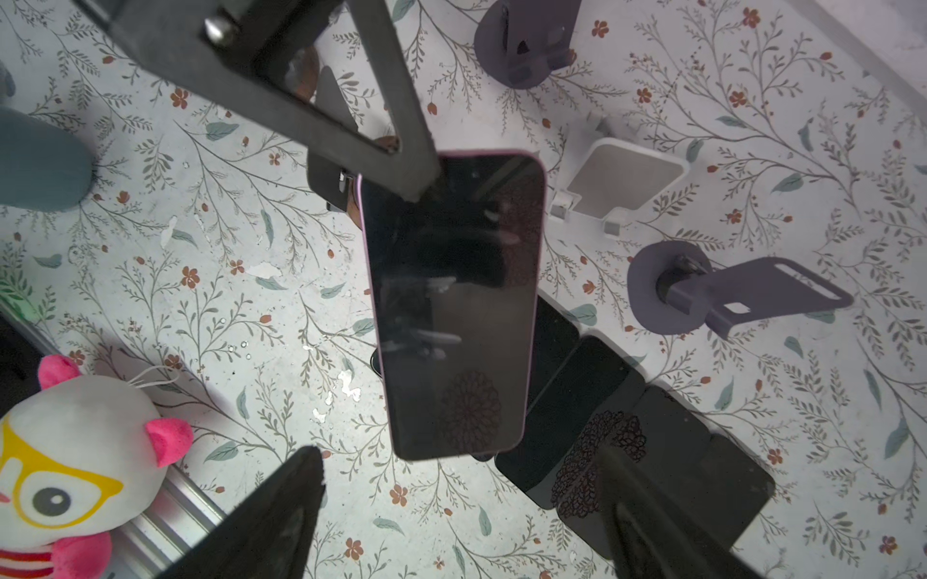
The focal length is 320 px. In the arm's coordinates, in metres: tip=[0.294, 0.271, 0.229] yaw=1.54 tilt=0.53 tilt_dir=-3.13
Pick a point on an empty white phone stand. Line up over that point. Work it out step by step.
Empty white phone stand: pixel (617, 185)
Where the gripper would land: (460, 403)
Error right in the picture ≈ 0.117 m
Error up in the picture ≈ 0.127 m
Picture right, in the arm's axes = (cos(yaw), sin(yaw)) = (cos(1.54), sin(1.54)) = (0.031, 1.000)
Picture up, in the arm's axes = (-sin(yaw), cos(yaw)) = (-1.000, 0.031)
Move = error right * picture right + error up * picture up = 0.117 * (0.031, 1.000) + 0.127 * (-1.000, 0.031) = (-0.123, 0.121) m
Target = tip + move = (0.294, 0.271) + (-0.123, 0.121) = (0.171, 0.392) m
Length of the move = sqrt((-0.123)^2 + 0.121^2) = 0.173 m
Lined up before the move (within 0.02 m)? 0.173 >= 0.02, so no
